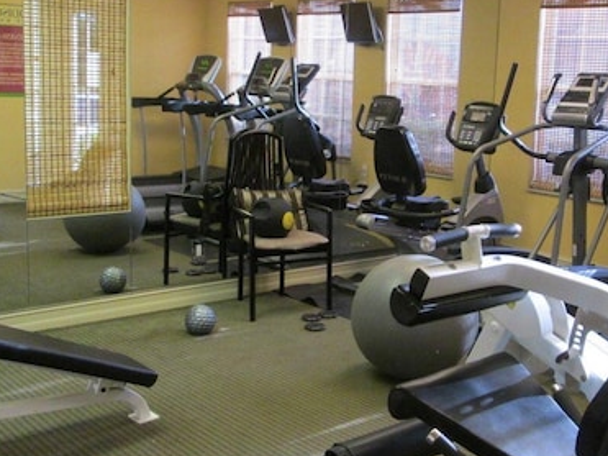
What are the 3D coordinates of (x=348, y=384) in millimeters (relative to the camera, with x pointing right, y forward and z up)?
(199, 3695, -698)

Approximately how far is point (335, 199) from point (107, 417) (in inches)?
97.4

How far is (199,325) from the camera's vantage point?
4288 millimetres

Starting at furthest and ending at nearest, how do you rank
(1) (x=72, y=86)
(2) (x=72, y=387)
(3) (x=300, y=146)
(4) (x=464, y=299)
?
1. (3) (x=300, y=146)
2. (1) (x=72, y=86)
3. (2) (x=72, y=387)
4. (4) (x=464, y=299)

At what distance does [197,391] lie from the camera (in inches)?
142

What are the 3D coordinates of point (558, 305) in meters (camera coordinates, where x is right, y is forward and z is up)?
(0.68, 2.19, -0.21)

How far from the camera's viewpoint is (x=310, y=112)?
5.58 metres

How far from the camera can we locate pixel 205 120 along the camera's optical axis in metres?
5.14

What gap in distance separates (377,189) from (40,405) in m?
3.00

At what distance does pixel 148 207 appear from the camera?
16.4 ft

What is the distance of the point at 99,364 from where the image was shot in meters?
2.97

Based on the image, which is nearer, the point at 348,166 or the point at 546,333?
the point at 546,333

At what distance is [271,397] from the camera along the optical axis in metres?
3.54

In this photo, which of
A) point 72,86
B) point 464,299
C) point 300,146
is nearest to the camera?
point 464,299

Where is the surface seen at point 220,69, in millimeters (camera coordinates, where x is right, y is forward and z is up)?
(-519, 5172, 987)

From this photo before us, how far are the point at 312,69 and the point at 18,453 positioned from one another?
317 cm

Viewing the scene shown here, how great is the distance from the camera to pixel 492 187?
5331mm

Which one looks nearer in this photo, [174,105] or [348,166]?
[174,105]

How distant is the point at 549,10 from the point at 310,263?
2.45m

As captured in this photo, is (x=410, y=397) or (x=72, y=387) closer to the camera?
(x=410, y=397)

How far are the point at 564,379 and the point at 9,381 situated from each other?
2534mm

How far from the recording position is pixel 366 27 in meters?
5.57

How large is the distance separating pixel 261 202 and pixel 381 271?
1102 mm
